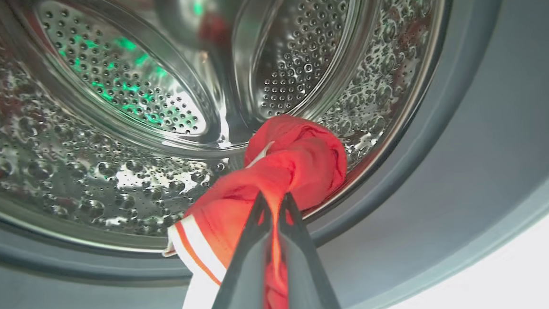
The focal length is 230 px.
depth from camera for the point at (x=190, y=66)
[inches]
14.5 in.
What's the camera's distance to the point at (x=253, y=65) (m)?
0.389 m.
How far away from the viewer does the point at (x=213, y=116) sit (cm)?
41.3 cm.
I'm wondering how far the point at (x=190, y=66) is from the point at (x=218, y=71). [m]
0.044 m.
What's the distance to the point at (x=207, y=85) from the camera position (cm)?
39.0 cm.
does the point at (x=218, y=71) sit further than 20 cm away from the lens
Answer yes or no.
Yes.
